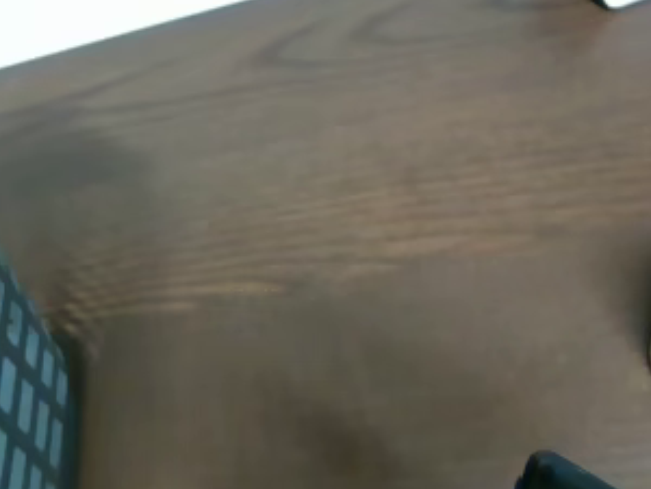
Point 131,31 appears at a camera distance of 0.70 meters.
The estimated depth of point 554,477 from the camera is 0.09 meters.
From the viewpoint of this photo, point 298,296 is 0.47 meters away.
